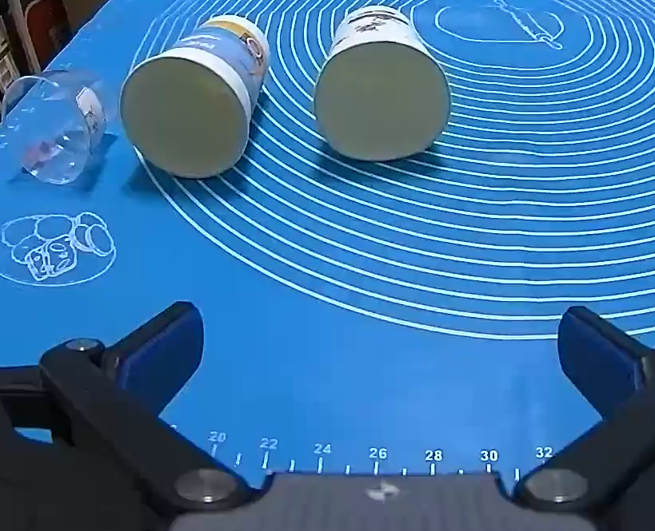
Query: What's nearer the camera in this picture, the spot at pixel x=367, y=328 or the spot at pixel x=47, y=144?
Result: spot at pixel x=367, y=328
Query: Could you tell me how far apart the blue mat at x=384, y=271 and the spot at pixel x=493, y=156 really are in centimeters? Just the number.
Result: 9.5
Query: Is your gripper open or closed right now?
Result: It's open.
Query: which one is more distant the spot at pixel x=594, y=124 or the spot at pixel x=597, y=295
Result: spot at pixel x=594, y=124
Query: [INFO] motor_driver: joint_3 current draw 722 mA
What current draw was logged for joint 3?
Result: The log gives a current draw of 722 mA for joint 3.
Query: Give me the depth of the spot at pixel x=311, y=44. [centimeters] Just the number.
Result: 38.6
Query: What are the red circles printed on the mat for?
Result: The circles are white, not red.
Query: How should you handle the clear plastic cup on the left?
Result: Grip it gently by its sides, since thin clear plastic can crush easily.
